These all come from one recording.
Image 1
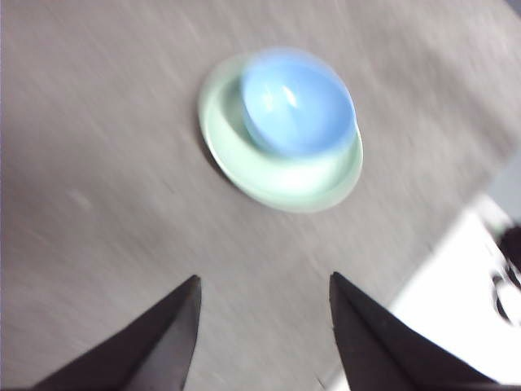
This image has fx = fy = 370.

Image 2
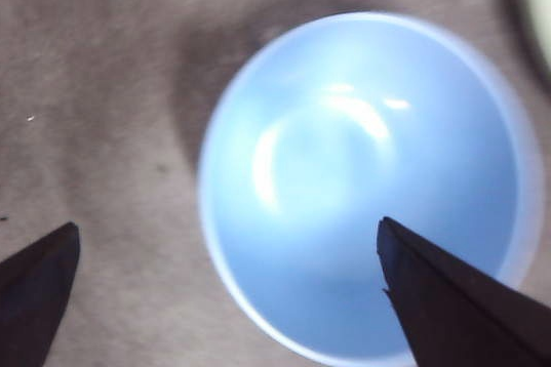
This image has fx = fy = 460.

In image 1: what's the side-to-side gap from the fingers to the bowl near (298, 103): Estimate: 4 cm to the right.
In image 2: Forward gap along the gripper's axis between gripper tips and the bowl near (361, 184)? Something like 10 cm.
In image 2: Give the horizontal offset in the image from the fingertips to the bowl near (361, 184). It comes to 6 cm to the right.
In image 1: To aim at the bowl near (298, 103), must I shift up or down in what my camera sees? Up from the camera's view.
